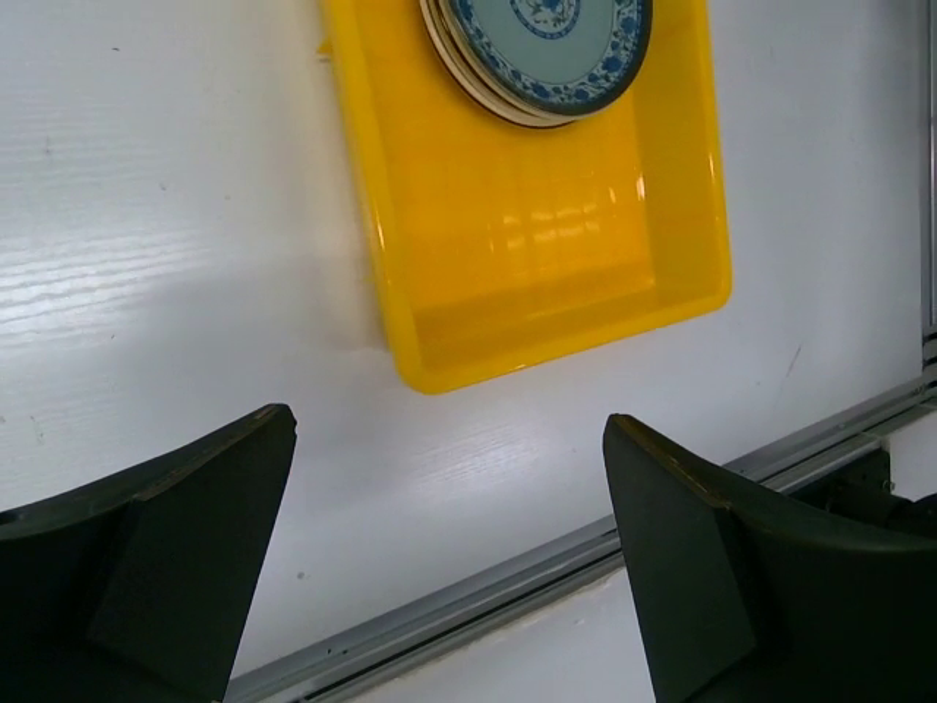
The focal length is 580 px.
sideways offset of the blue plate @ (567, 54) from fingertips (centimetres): right by 6.3
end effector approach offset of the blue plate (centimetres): 27.5
